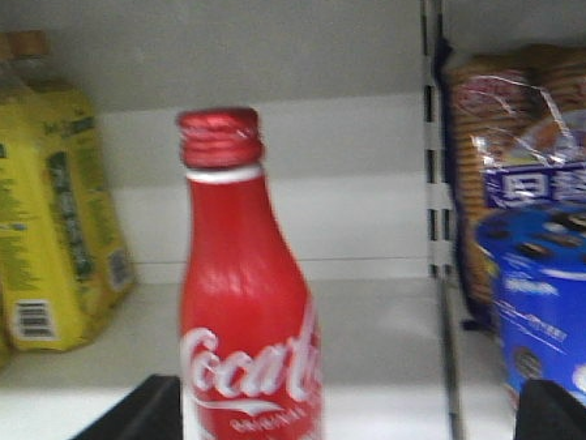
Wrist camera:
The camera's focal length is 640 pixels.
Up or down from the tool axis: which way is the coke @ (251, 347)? down
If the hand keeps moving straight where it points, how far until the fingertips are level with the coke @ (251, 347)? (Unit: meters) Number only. 0.098
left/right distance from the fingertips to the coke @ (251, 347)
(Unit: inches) left by 1.4
